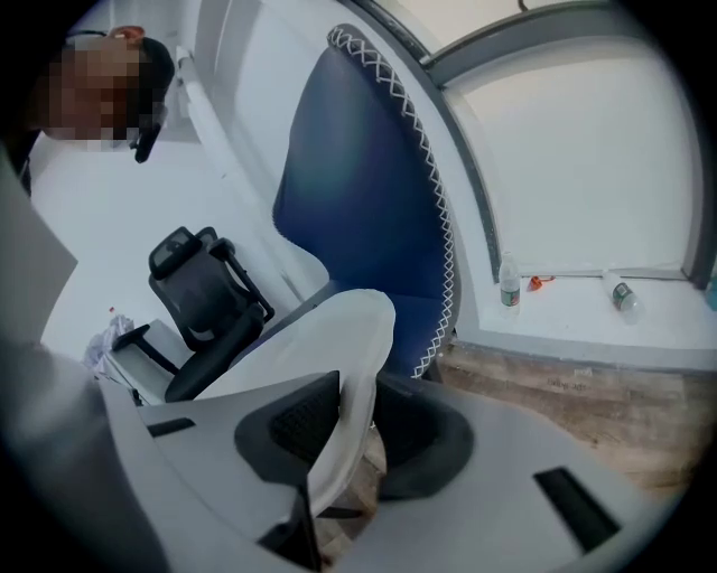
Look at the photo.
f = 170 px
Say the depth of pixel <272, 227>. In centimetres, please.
The camera is 66.4 cm from pixel <272, 227>.
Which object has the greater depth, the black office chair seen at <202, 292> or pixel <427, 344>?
The black office chair seen at <202, 292> is more distant.
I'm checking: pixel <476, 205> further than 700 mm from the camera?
No.
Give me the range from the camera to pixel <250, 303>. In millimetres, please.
Approximately 829 mm.
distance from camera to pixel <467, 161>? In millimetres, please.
That's 407 mm.
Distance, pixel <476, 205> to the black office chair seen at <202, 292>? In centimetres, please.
Close to 128.8 cm.
